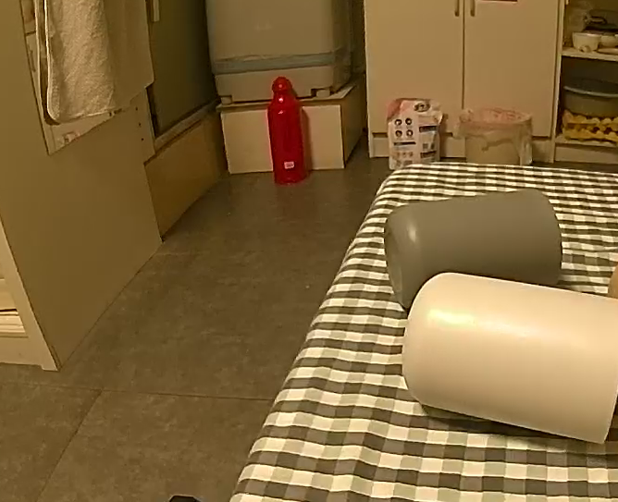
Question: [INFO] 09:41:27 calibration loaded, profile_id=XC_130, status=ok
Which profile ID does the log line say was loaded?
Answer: The log line gives the profile ID as XC_130.

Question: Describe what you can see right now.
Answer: Two cylindrical objects, one grey and one white, lie on their sides on a checkered cloth, with a grey tiled floor, a red bottle-shaped object and pale cabinets beyond.

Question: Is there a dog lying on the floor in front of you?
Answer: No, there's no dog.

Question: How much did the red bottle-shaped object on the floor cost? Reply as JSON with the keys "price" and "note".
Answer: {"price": null, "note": "The photo doesn't show what it cost, so I can't tell."}

Question: Estimate how far from the lens the white cup at column 518, row 356 is. I need it in m. Digits only.
Answer: 0.229

